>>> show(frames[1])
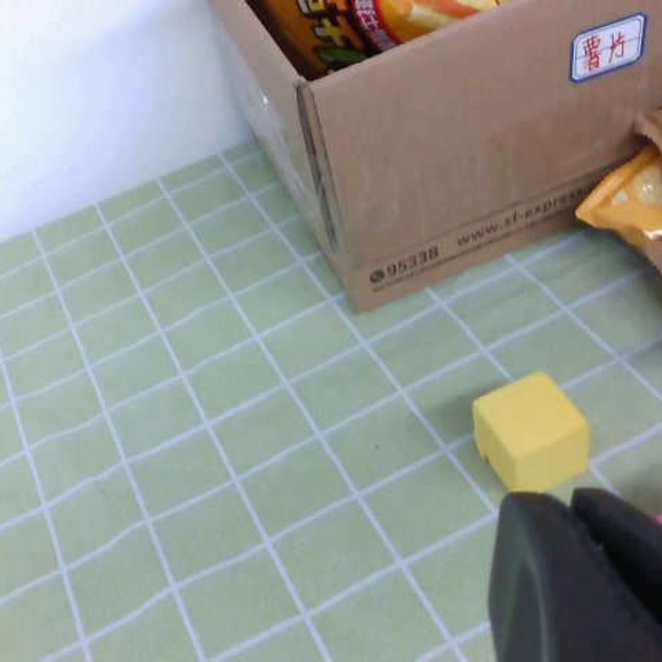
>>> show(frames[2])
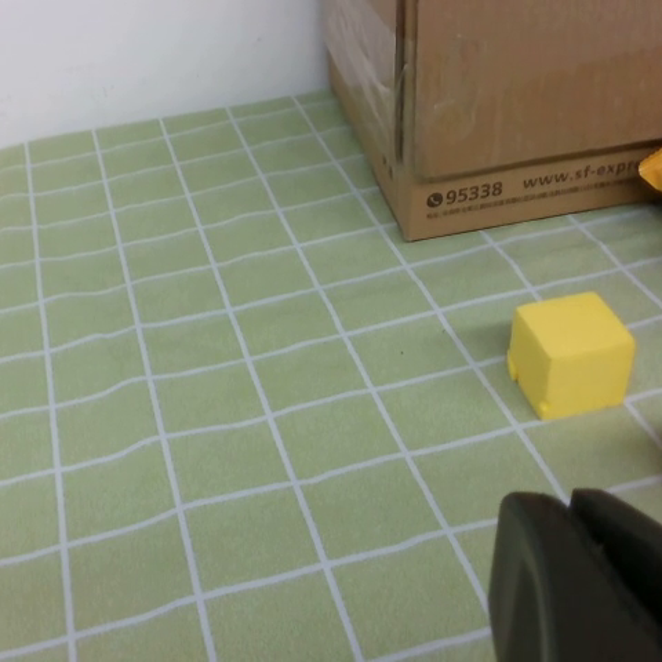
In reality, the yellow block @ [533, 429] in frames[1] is 0.053m wide.
